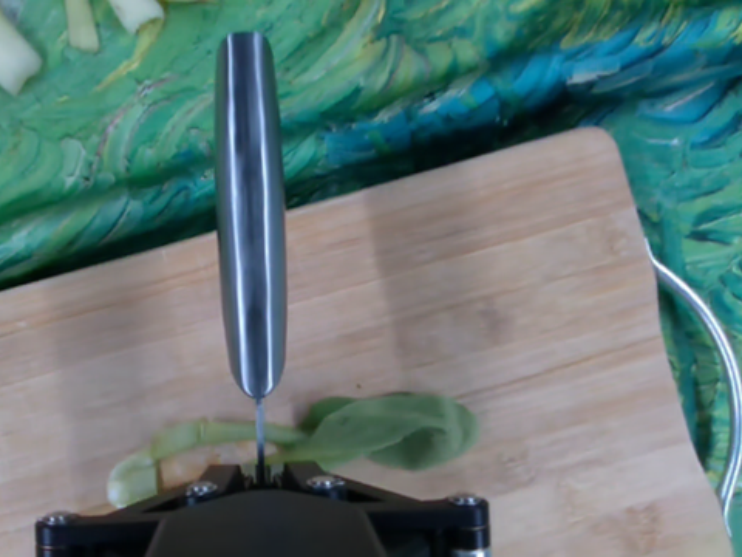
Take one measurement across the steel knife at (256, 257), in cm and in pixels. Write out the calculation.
True size ≈ 1.6 cm
Opposite edges: (220, 259), (285, 256)
Size in pixels = sqrt((285 - 220)^2 + (259 - 256)^2) = 65 px
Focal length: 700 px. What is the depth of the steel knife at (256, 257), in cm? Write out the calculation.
Depth = focal length * true size / size in pixels = 700 * 1.6 / 65 = 17.2 cm
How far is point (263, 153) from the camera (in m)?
0.162
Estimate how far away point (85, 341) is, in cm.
29.0
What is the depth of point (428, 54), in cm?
30.8
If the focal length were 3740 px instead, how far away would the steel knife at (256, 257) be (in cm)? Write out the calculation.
Depth = focal length * true size / size in pixels = 3740 * 1.6 / 65 = 92.1 cm
